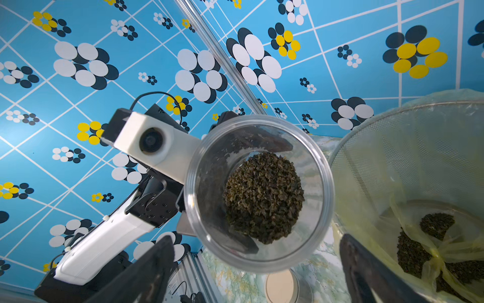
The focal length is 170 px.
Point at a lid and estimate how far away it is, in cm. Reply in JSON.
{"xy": [281, 282], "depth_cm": 39.0}
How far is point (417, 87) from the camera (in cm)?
41.3
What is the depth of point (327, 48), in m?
0.485
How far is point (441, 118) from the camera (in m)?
0.273
